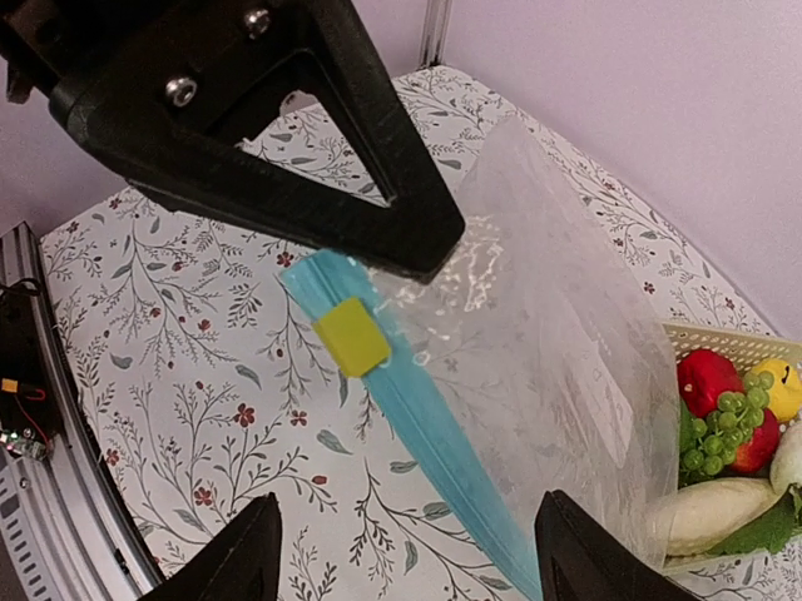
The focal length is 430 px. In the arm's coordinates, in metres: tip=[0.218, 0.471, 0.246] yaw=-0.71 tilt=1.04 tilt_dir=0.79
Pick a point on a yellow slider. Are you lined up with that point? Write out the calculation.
Yellow slider: at (351, 337)
Where the gripper would land if it went straight down: (372, 541)
Gap right in the picture ≈ -0.015 m
Gap up in the picture ≈ 0.032 m
Picture right, in the arm's axes = (cos(yaw), sin(yaw)) = (cos(-0.71), sin(-0.71)) = (0.758, -0.652)
Picture up, in the arm's axes = (-sin(yaw), cos(yaw)) = (0.652, 0.758)
Move = gap right * picture right + gap up * picture up = -0.015 * (0.758, -0.652) + 0.032 * (0.652, 0.758) = (0.009, 0.034) m
New position = tip + move = (0.218, 0.471) + (0.009, 0.034) = (0.227, 0.505) m
Distance to move = sqrt(0.009^2 + 0.034^2) = 0.035 m
Lined up (within 0.02 m)? 0.035 >= 0.02, so no
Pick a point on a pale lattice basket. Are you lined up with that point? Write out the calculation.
Pale lattice basket: at (733, 338)
Where the gripper would land if it went straight down: (372, 541)
Gap right in the picture ≈ 0.345 m
Gap up in the picture ≈ 0.141 m
Picture right, in the arm's axes = (cos(yaw), sin(yaw)) = (cos(-0.71), sin(-0.71)) = (0.758, -0.652)
Picture up, in the arm's axes = (-sin(yaw), cos(yaw)) = (0.652, 0.758)
Move = gap right * picture right + gap up * picture up = 0.345 * (0.758, -0.652) + 0.141 * (0.652, 0.758) = (0.353, -0.118) m
New position = tip + move = (0.218, 0.471) + (0.353, -0.118) = (0.571, 0.353) m
Distance to move = sqrt(0.353^2 + (-0.118)^2) = 0.372 m
Lined up (within 0.02 m)? 0.372 >= 0.02, so no
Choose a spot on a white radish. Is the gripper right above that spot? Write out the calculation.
White radish: at (709, 516)
Where the gripper would land if it went straight down: (372, 541)
Gap right in the picture ≈ 0.263 m
Gap up in the picture ≈ -0.016 m, ignoring height (the point only appears above the landing spot because of the viewpoint)
Picture right, in the arm's axes = (cos(yaw), sin(yaw)) = (cos(-0.71), sin(-0.71)) = (0.758, -0.652)
Picture up, in the arm's axes = (-sin(yaw), cos(yaw)) = (0.652, 0.758)
Move = gap right * picture right + gap up * picture up = 0.263 * (0.758, -0.652) + (-0.016) * (0.652, 0.758) = (0.189, -0.184) m
New position = tip + move = (0.218, 0.471) + (0.189, -0.184) = (0.407, 0.287) m
Distance to move = sqrt(0.189^2 + (-0.184)^2) = 0.264 m
Lined up (within 0.02 m)? 0.264 >= 0.02, so no
